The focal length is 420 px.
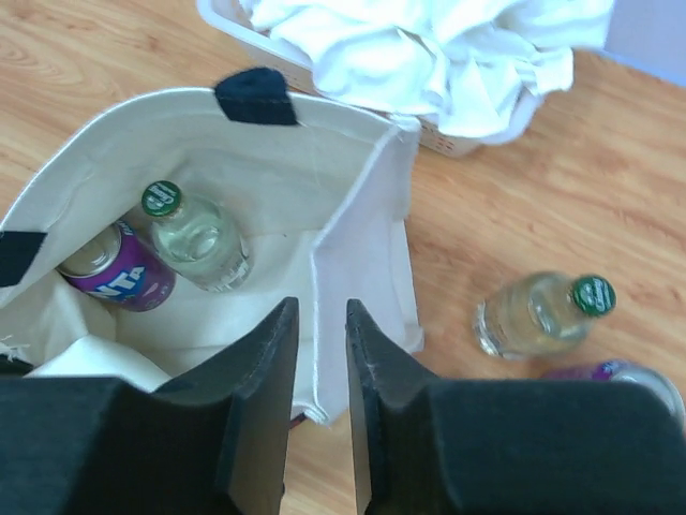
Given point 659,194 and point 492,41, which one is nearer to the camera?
point 492,41

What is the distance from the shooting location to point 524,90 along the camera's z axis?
371 mm

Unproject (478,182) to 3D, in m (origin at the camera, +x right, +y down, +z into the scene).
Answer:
(0.156, -0.081, 0.468)

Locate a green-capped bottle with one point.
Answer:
[536,313]

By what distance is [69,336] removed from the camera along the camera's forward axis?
0.31 meters

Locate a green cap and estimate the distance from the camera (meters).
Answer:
(162,199), 0.278 meters

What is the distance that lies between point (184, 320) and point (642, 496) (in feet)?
1.42

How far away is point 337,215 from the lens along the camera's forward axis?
18.8 cm

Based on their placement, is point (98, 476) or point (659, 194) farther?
point (659, 194)

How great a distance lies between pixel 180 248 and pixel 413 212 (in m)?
0.25

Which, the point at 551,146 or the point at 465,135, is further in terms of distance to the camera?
the point at 551,146

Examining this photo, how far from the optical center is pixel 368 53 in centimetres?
35.9

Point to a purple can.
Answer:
(622, 376)

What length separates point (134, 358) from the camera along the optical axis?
1.027 feet

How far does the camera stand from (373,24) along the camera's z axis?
0.35 meters

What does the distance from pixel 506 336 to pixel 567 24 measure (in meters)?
0.27

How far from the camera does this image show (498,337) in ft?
1.13

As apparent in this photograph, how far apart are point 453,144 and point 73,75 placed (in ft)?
1.53

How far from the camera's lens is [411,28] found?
1.149ft

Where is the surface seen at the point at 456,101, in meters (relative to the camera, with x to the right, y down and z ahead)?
(0.102, -0.135, 0.366)
